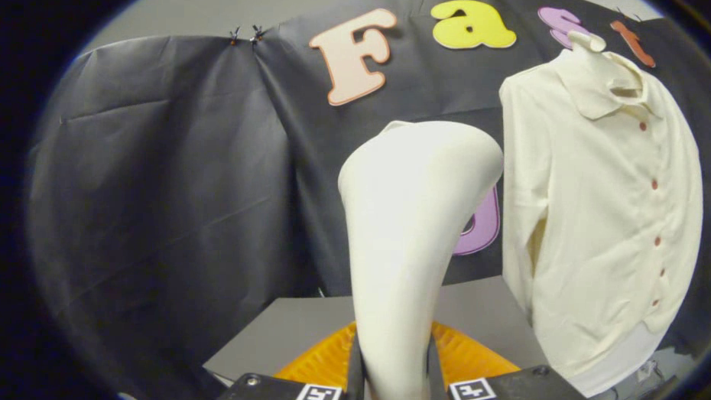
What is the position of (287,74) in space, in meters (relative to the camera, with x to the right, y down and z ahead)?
(-0.233, -0.455, 0.683)

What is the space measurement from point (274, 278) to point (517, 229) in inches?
23.45

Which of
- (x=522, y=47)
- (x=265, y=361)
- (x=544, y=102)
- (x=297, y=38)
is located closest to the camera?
(x=544, y=102)

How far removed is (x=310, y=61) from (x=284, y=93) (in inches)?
5.53

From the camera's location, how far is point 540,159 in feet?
0.781

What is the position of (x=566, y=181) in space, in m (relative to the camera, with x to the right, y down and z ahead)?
(0.247, -0.031, 0.219)

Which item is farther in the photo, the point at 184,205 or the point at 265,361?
the point at 184,205

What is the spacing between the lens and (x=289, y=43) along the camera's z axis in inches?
26.09

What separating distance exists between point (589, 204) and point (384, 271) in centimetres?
29.0

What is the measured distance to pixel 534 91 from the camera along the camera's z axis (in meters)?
0.233

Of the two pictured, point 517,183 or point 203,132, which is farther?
point 203,132

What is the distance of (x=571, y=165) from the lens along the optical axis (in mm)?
214

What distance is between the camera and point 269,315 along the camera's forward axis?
490 mm

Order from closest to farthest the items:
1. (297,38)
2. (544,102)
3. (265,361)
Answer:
(544,102)
(265,361)
(297,38)

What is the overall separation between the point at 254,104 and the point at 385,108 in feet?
1.305

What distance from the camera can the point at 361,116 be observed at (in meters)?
0.653

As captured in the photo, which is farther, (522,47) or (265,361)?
(522,47)

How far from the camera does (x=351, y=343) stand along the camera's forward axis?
0.105m

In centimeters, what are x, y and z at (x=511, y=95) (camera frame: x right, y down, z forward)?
(20.0, -16.7, 26.1)

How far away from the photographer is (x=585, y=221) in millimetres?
209

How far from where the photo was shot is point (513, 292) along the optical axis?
1.113ft

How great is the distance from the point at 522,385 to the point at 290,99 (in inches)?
32.01

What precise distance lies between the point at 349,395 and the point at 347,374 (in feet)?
0.049
